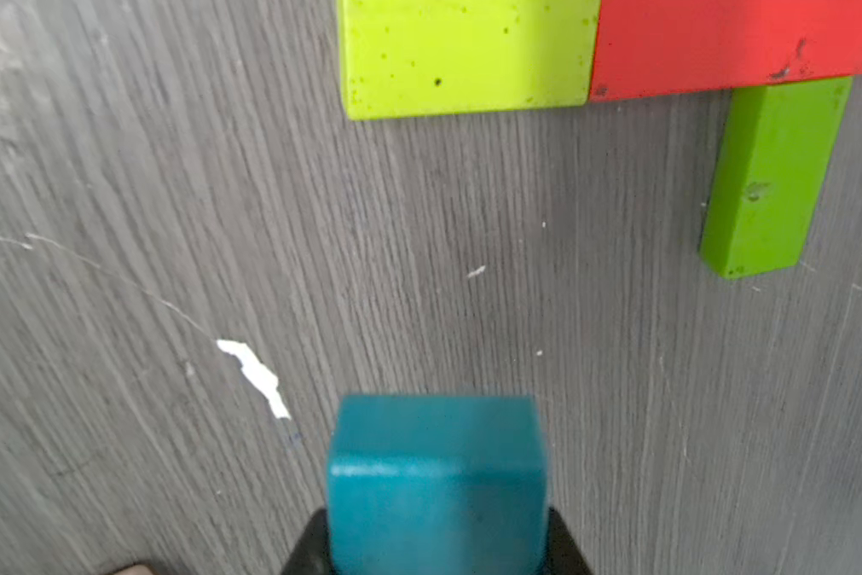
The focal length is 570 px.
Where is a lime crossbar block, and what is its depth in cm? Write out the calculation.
Pixel: (481, 38)
Edges: (340, 43), (595, 41)
Size in the image = sqrt((595 - 340)^2 + (43 - 41)^2) = 255 px
Actual size: about 6.0 cm
Distance = focal length * actual size / size in the image = 570 * 6.0 / 255 = 13.4 cm
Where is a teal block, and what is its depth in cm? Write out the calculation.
Pixel: (435, 461)
Edges: (332, 555), (542, 555)
Size in the image = 542 - 332 = 210 px
Actual size: about 2.8 cm
Distance = focal length * actual size / size in the image = 570 * 2.8 / 210 = 7.6 cm
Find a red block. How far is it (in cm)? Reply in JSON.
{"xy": [725, 24], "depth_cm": 14.6}
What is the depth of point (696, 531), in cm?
26.8
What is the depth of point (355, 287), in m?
0.165
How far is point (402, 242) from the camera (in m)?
0.163
